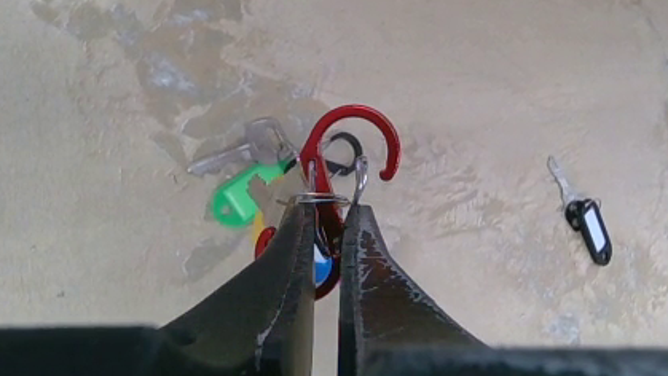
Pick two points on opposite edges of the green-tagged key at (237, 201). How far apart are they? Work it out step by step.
Physical span ≈ 3.5 cm
Opposite edges: (223, 223), (261, 164)
Span in the image = sqrt((261 - 223)^2 + (223 - 164)^2) = 70 px
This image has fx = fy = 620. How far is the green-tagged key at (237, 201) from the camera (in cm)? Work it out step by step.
Depth = focal length * physical span / span in the image = 620 * 3.5 / 70 = 31.0 cm
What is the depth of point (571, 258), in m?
0.41
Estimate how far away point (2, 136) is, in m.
0.26
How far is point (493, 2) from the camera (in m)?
0.43
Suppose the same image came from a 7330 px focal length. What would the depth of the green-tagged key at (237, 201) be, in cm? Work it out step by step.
Depth = focal length * physical span / span in the image = 7330 * 3.5 / 70 = 366.5 cm
